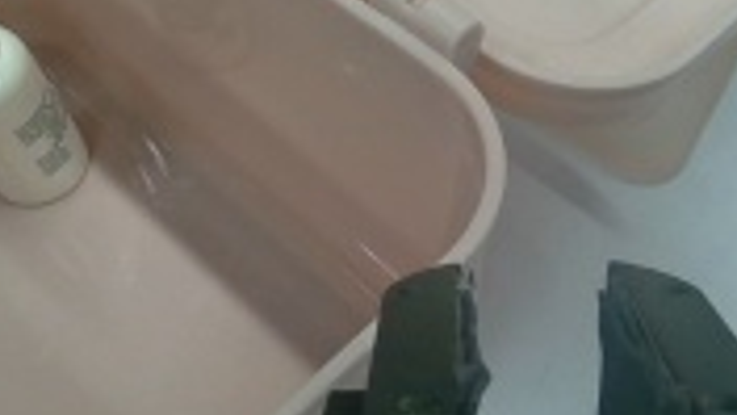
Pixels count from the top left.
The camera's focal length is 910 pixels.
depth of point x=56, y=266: 0.283m
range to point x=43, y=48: 0.320m
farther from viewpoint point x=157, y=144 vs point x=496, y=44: point x=157, y=144
